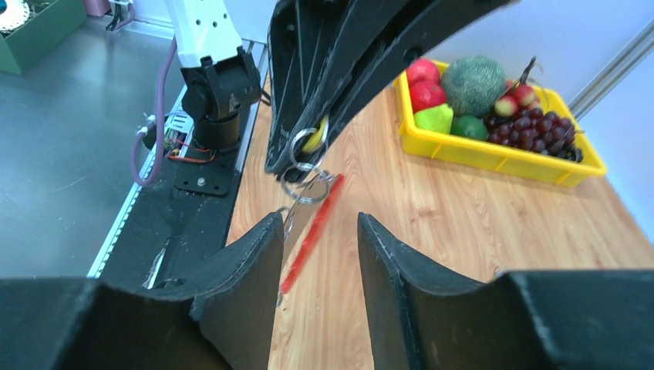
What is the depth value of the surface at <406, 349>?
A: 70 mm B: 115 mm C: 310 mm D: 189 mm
A
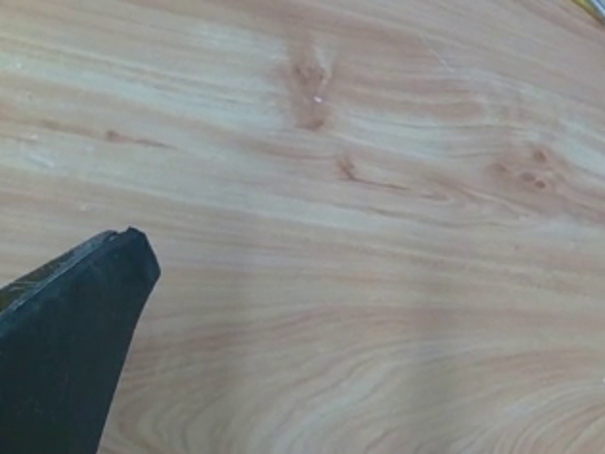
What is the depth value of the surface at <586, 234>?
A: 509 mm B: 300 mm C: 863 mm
B
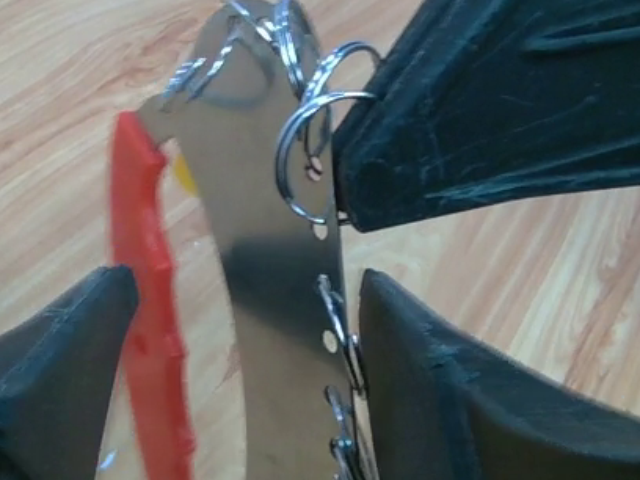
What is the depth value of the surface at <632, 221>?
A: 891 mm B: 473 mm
B
